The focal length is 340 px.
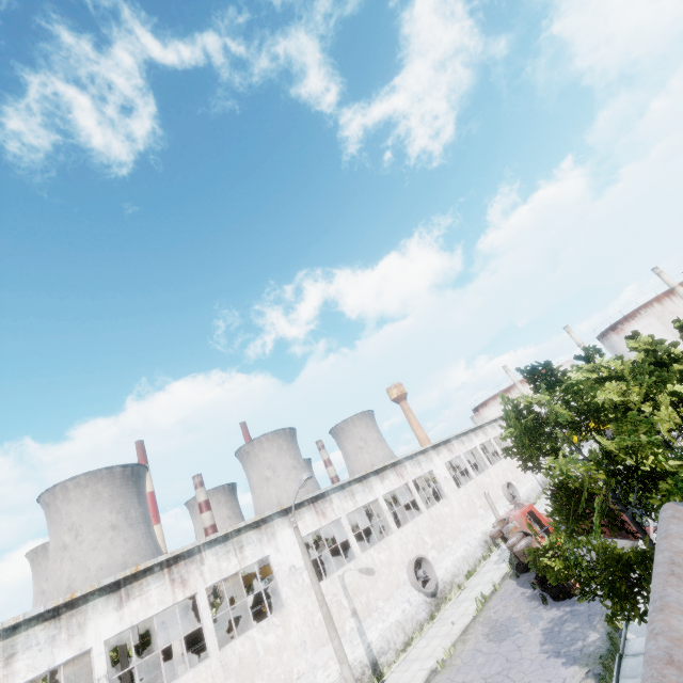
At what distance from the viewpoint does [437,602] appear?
77.6 ft

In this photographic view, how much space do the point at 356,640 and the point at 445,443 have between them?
66.6 ft

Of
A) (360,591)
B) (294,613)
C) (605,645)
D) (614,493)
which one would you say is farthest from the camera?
(360,591)

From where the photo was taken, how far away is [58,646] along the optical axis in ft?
42.3

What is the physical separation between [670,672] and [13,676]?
19.0m

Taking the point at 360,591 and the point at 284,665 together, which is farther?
the point at 360,591

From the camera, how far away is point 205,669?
14.9 metres

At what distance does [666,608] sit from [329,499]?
2127 cm

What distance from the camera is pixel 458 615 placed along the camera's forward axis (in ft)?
69.8

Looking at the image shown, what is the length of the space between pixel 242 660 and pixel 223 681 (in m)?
1.03

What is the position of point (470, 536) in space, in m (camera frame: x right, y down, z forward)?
(11.11, 16.82, 29.50)

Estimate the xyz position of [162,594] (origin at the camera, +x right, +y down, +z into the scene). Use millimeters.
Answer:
(-8121, 11516, 15516)

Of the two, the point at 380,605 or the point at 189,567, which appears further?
the point at 380,605

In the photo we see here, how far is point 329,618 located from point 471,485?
77.4ft

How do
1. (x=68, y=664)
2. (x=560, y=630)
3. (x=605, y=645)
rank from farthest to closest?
1. (x=68, y=664)
2. (x=560, y=630)
3. (x=605, y=645)

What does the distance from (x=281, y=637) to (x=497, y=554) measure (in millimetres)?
19798

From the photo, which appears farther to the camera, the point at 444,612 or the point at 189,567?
the point at 444,612

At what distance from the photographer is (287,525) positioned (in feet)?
68.1

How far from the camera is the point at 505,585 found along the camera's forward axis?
22.0 m

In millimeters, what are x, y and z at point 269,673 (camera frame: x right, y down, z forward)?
(-3385, 15621, 16047)

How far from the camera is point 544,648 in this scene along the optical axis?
14.3m

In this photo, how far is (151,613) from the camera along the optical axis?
49.0ft

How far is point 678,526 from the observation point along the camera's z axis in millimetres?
6102
